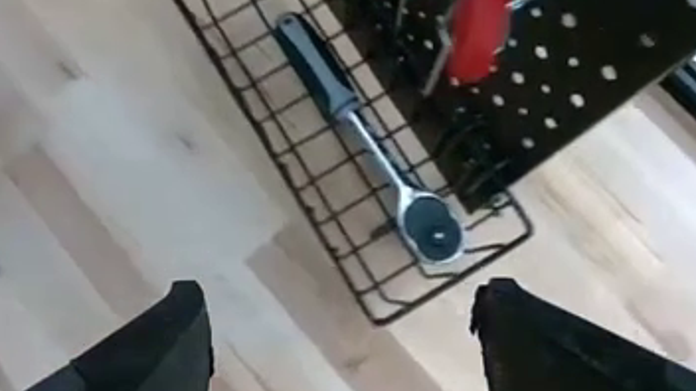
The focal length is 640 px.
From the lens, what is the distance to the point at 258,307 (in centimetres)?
42.2

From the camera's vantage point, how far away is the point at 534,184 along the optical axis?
18.30 inches

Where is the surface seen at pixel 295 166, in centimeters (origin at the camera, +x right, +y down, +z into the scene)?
(-3.8, -2.0, 44.9)

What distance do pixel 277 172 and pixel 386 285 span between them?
0.353 feet

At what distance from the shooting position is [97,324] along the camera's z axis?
40.7 centimetres

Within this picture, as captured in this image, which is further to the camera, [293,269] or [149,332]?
[293,269]

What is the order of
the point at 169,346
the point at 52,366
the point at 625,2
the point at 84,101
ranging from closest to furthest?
1. the point at 169,346
2. the point at 625,2
3. the point at 52,366
4. the point at 84,101

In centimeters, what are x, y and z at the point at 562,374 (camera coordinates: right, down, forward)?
(2.6, 2.2, 8.0)

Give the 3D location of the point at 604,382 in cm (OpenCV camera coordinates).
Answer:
(2.7, 2.0, 7.2)

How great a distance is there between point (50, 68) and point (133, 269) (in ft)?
0.535

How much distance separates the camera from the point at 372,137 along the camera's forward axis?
42.8cm

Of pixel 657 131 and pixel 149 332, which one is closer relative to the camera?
pixel 149 332

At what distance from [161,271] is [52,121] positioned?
0.445 ft

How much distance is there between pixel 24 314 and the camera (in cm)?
40.3

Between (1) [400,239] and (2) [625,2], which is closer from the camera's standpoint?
(2) [625,2]

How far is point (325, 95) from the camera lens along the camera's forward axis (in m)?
0.425

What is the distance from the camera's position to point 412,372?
423mm

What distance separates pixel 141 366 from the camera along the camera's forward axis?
71 mm

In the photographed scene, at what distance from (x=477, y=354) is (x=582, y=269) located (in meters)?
0.095

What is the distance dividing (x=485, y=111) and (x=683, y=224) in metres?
0.211

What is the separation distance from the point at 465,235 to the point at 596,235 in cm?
10.9

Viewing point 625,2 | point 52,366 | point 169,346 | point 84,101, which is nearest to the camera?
point 169,346

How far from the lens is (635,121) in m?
0.485
